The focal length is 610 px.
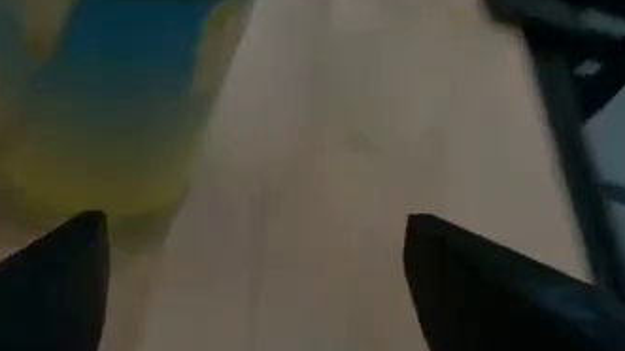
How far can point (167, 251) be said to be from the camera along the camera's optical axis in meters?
0.18

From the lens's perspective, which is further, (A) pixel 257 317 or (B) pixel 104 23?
(A) pixel 257 317

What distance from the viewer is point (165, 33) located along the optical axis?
0.421ft

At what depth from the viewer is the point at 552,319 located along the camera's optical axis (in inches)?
2.99

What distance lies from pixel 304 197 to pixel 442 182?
0.205ft

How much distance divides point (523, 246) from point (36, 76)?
187mm

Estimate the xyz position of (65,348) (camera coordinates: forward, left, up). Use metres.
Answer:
(0.079, 0.033, -0.023)

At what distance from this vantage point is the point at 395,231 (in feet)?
0.74

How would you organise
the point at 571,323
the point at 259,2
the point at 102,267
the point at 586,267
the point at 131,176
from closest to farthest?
the point at 571,323 → the point at 102,267 → the point at 131,176 → the point at 586,267 → the point at 259,2

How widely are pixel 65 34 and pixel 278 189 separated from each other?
0.348 feet

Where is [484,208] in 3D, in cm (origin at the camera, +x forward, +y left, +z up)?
(25.0, -6.4, -1.2)

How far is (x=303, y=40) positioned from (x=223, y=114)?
0.07 m

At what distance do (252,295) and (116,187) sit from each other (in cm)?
5.2

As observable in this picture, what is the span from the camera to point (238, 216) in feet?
0.66

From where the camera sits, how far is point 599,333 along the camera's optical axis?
0.07 meters

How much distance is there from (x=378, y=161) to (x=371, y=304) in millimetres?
63

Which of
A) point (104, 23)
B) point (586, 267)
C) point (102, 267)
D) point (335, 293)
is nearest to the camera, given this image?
point (102, 267)

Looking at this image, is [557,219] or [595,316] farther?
[557,219]

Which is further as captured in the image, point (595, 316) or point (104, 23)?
point (104, 23)

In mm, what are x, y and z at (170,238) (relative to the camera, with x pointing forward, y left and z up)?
(186, 44, -20)

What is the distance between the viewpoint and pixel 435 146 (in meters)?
0.26

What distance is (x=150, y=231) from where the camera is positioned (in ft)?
0.60

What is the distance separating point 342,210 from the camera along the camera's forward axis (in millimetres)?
220
